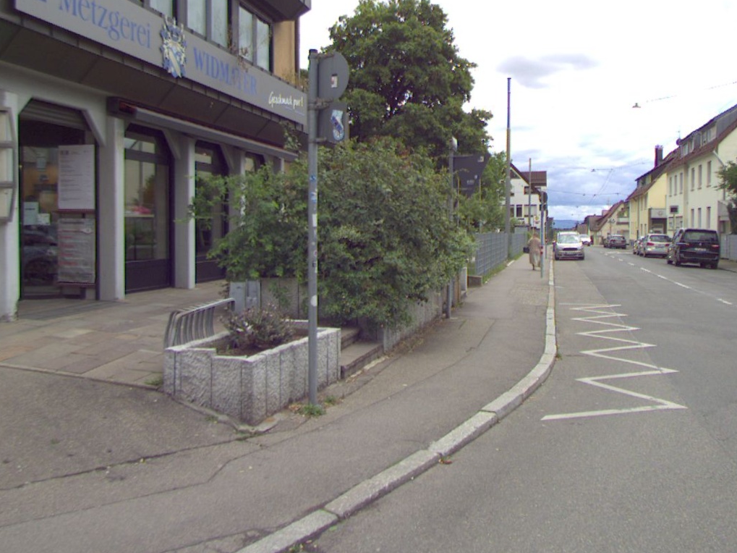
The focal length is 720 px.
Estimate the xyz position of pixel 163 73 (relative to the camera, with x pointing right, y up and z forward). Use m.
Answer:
(-2.85, 2.71, 9.81)

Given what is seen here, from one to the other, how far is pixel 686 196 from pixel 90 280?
56.1 meters

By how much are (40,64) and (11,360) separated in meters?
3.52

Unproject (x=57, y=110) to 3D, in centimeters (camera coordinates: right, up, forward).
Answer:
(-385, 198, 875)

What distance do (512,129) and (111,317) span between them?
36288 mm

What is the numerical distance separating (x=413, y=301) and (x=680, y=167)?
5651 cm

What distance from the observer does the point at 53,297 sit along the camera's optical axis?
963 cm

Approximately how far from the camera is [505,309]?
14.1 m

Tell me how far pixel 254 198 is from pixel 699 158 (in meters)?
50.0

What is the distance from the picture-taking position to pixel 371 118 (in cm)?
2613

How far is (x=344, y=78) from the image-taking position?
5906mm

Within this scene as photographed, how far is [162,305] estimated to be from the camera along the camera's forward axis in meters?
9.30

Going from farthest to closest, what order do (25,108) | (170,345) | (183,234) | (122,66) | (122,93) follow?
(183,234) → (122,93) → (122,66) → (25,108) → (170,345)

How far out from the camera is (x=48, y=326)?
7.42 metres

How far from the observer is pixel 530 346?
9836 mm

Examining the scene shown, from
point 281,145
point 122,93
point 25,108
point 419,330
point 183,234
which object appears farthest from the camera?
point 281,145

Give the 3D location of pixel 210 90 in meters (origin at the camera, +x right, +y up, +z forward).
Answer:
(-2.51, 2.82, 11.17)

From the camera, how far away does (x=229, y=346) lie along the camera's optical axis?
6313 mm

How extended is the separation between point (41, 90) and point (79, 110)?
861 mm

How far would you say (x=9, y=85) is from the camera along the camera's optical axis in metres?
7.82

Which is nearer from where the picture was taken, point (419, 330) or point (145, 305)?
point (145, 305)

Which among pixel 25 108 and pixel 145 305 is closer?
pixel 25 108
